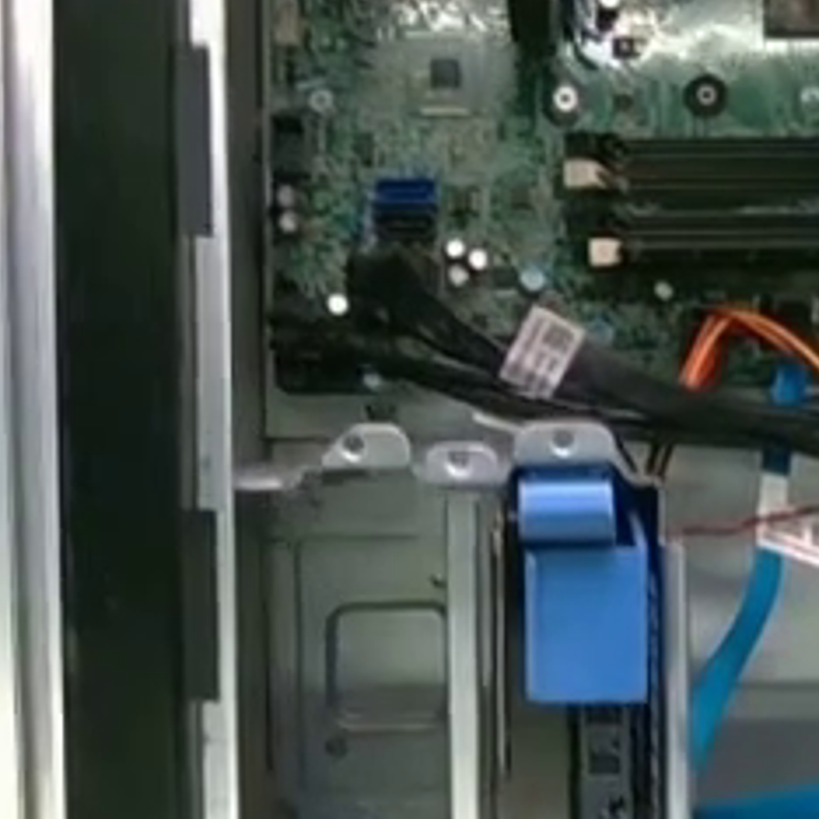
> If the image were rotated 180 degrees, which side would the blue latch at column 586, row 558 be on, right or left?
left
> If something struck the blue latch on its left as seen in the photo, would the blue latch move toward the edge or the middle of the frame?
the edge
